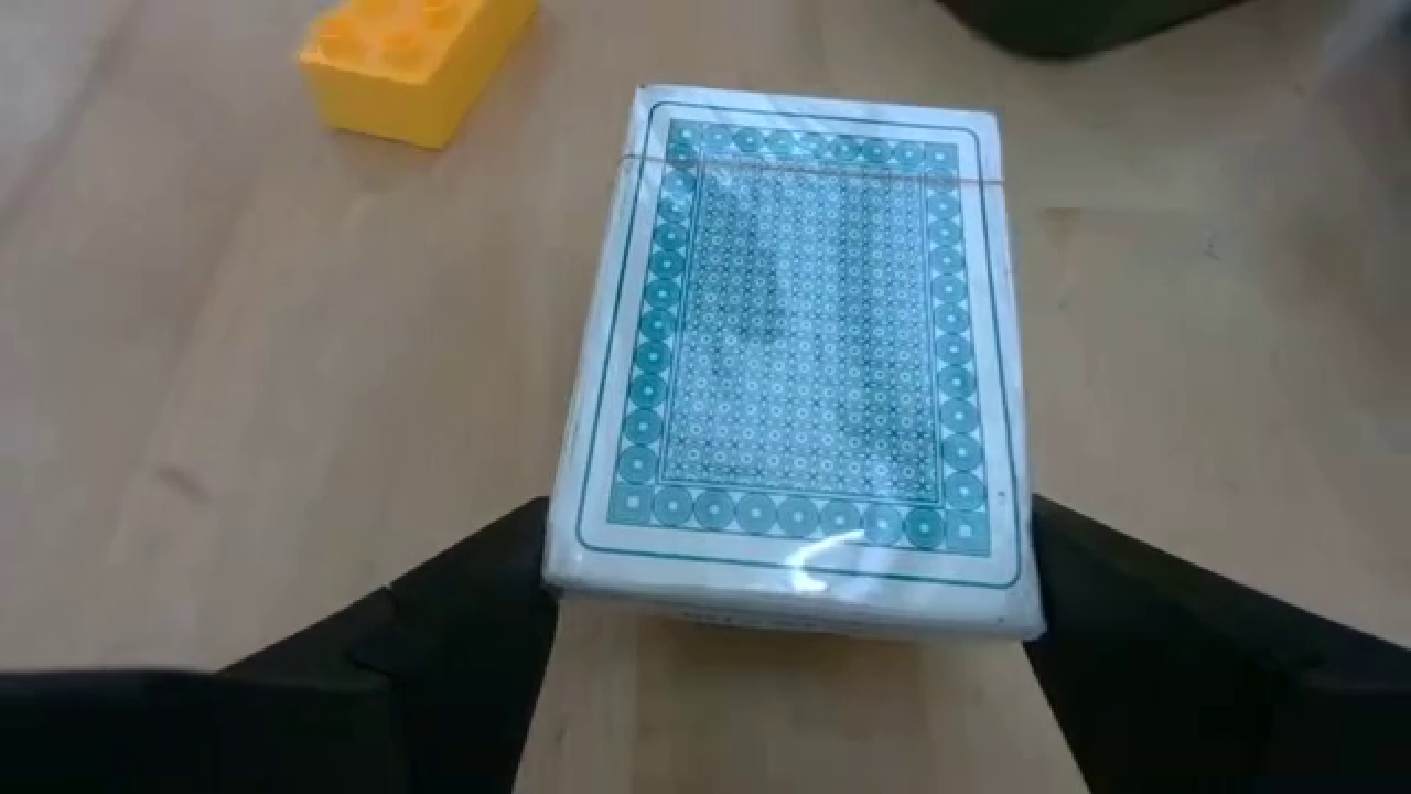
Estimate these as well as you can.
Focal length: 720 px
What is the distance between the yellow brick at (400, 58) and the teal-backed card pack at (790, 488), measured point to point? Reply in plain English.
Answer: That's roughly 0.137 meters.
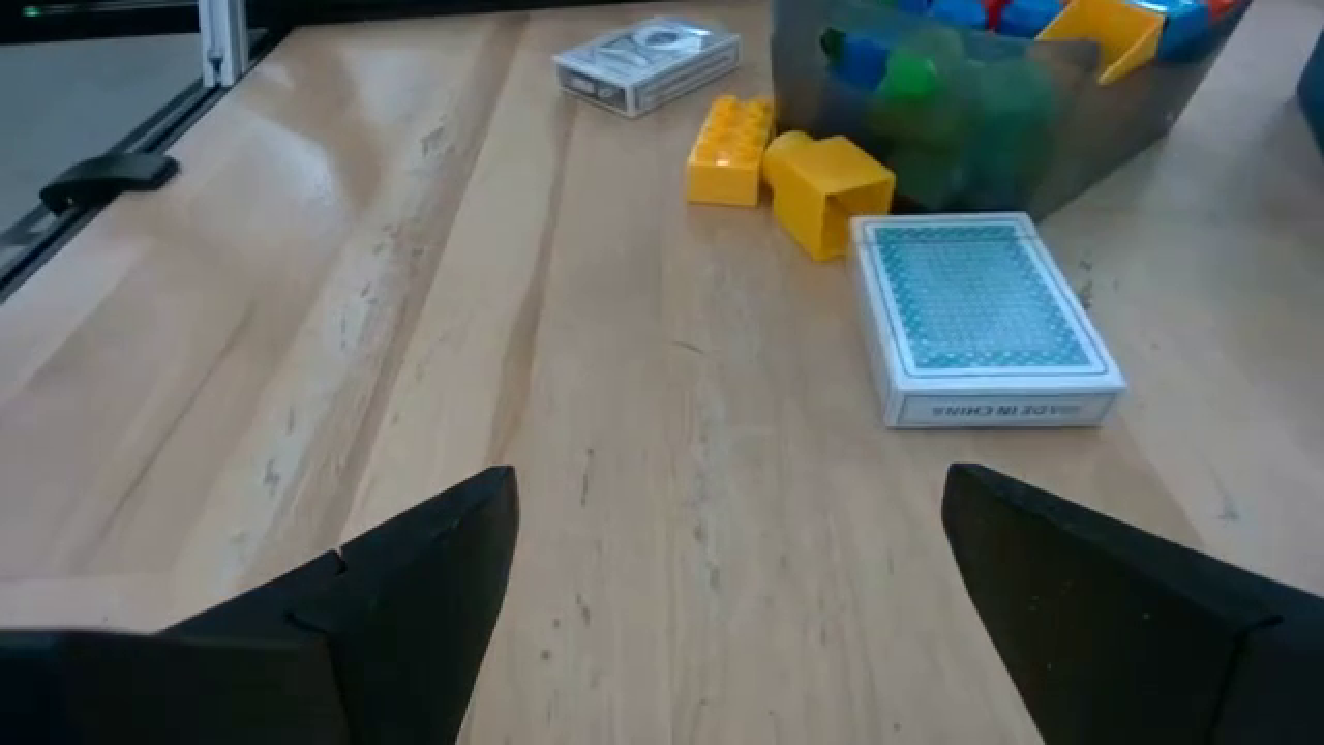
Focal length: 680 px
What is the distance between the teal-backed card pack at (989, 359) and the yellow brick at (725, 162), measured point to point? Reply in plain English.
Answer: That's roughly 0.144 meters.
